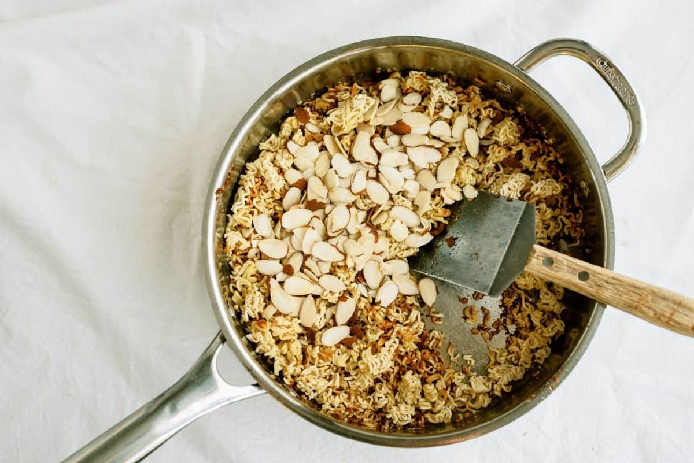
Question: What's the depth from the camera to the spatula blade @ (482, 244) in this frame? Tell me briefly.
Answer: Close to 63.3 centimeters.

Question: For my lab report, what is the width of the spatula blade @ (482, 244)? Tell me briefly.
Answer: The spatula blade @ (482, 244): about 7.3 centimeters.

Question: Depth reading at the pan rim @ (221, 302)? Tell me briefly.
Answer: The depth is 59.3 centimeters.

